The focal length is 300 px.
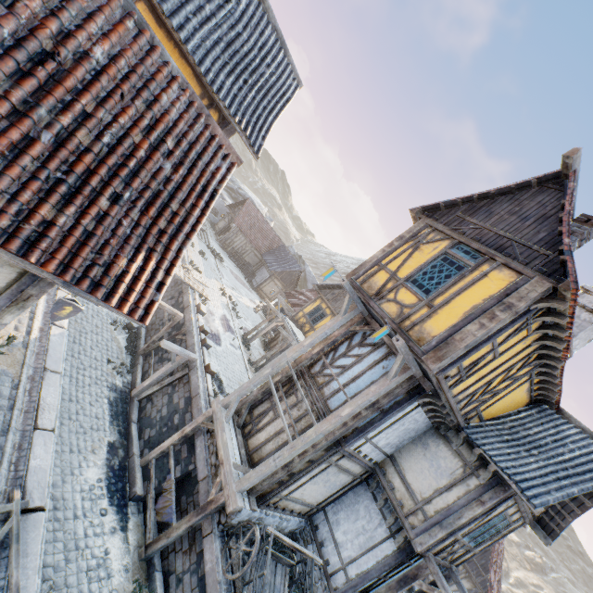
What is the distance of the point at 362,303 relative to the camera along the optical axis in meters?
9.77

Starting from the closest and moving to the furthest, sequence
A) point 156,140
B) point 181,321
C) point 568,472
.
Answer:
point 156,140 → point 568,472 → point 181,321

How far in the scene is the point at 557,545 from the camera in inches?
2509

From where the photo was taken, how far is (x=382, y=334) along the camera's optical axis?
651 centimetres

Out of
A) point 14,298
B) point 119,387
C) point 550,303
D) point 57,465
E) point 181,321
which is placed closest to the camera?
point 14,298

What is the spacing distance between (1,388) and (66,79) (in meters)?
5.69

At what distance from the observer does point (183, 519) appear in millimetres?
8219

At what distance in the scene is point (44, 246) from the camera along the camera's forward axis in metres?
3.75

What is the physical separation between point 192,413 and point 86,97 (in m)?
10.1

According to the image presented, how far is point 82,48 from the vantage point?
392cm

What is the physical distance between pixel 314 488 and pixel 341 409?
327cm

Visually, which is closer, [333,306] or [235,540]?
[235,540]

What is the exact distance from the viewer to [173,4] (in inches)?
263

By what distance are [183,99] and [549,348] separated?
9773 millimetres

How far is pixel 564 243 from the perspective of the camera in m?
6.35

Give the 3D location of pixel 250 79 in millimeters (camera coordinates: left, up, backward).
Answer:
(1387, 6572, -8969)

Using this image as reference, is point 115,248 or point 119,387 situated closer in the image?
point 115,248

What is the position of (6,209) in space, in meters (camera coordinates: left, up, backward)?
(3.36, 1.01, -3.45)

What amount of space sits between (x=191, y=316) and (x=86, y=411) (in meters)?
5.91

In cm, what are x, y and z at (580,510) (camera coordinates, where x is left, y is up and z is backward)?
(-859, -646, -897)

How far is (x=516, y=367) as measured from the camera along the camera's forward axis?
775 cm

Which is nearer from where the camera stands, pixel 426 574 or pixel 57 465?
pixel 426 574

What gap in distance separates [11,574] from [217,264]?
944 inches
